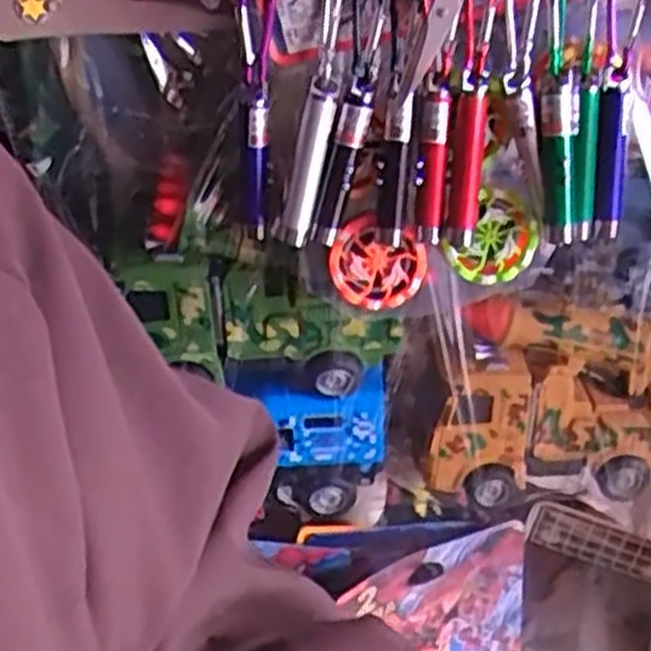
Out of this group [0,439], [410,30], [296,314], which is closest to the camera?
[0,439]

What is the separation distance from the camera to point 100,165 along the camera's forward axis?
0.424 metres

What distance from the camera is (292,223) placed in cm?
37.9

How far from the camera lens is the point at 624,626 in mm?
704

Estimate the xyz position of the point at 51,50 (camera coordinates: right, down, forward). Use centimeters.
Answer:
(-11.4, -11.5, 38.8)

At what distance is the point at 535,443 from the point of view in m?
0.496

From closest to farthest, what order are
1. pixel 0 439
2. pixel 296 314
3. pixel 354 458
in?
pixel 0 439 → pixel 296 314 → pixel 354 458

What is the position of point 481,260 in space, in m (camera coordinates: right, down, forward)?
(0.068, -0.028, 0.387)

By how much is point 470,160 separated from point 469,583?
32.0 centimetres

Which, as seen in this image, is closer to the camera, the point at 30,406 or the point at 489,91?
the point at 30,406

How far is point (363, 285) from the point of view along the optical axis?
0.395 m

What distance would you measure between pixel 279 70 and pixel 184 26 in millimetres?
42

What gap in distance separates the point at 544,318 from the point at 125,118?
0.232 metres

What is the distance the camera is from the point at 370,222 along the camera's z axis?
384 millimetres

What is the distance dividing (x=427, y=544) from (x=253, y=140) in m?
0.296

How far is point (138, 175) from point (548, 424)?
250 millimetres

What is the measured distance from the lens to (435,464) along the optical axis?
1.637 feet

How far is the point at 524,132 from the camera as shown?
362 mm

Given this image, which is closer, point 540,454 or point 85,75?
point 85,75

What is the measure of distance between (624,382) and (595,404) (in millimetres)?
23

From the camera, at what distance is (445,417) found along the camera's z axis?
48.2 cm

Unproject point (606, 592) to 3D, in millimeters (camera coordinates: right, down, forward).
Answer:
(218, 207, 694)

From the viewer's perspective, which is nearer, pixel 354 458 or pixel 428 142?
pixel 428 142
